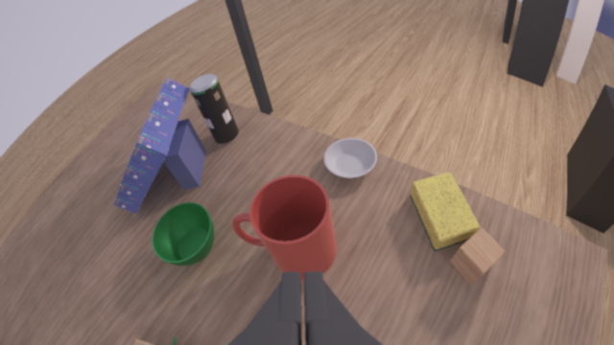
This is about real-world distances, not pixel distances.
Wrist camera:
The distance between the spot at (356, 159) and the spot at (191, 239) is 11.5 in.
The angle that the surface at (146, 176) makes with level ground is 90°.
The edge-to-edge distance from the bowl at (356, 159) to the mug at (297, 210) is 3.1 in.
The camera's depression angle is 50°.
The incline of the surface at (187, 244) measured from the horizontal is 0°.
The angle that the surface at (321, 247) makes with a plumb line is 0°.
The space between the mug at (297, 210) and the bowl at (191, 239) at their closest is 1.6 in.
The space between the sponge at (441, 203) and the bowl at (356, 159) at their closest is 2.6 in.
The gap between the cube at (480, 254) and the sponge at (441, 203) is 0.2 in.
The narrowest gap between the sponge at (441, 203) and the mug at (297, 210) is 4.9 in.
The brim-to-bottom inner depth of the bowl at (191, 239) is 1.8 in.
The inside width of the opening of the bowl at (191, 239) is 3.7 in.
